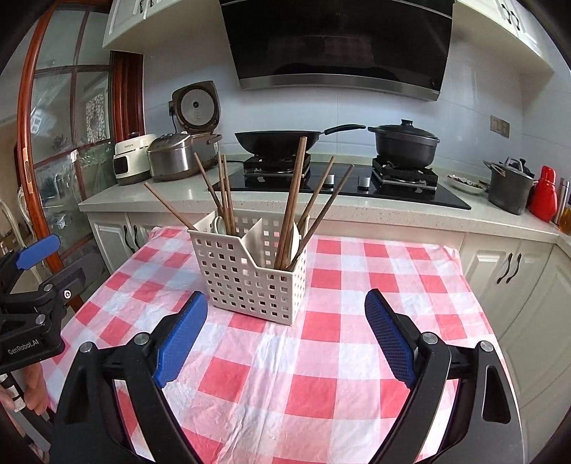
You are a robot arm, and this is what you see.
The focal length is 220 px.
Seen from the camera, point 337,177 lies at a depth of 68.8 cm.
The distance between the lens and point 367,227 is 51.7 cm.
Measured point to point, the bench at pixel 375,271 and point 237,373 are 32.1 cm apart.
